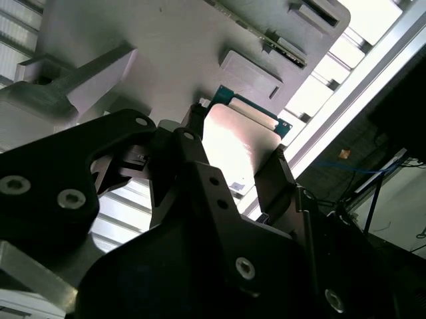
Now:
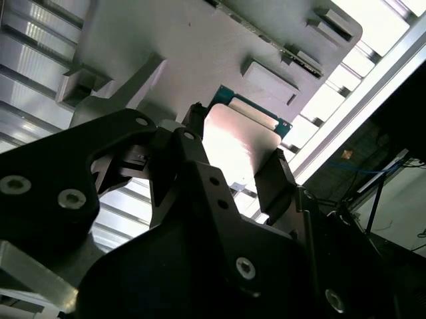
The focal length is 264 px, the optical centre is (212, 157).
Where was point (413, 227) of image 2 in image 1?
[412, 228]
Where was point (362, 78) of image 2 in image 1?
[351, 70]
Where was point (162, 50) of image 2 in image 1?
[132, 39]
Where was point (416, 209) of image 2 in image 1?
[415, 209]
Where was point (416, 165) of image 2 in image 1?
[414, 165]
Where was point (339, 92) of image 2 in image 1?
[328, 85]
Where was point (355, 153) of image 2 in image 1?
[353, 152]
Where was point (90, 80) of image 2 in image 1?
[54, 71]
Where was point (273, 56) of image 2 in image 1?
[254, 44]
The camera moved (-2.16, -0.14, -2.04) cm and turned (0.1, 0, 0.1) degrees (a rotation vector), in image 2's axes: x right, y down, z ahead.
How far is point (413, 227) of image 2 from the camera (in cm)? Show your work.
Match in image 1: (412, 228)
Lens distortion: small
Corrected for the turn = (412, 228) rotated by (-0.1, 0, -0.1) degrees = (412, 228)
Disparity in x = 412 - 413 = -1 px, too small to triangulate
Depth by eye: about 128.9 cm
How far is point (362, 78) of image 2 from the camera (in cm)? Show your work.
Match in image 1: (351, 70)
Lens distortion: small
Corrected for the turn = (351, 70) rotated by (-0.1, 0, -0.1) degrees = (351, 70)
Disparity in x = 351 - 362 = -11 px
Pixels from centre = 351 - 212 = 139 px
Depth = (focal length * move right - pixels from centre * move ahead) / disparity = (264 * (-2.16) - 139 * (-2.04)) / (-11) = (-570.24 - (-283.56)) / (-11) = -286.68 / (-11) = 26.1 cm
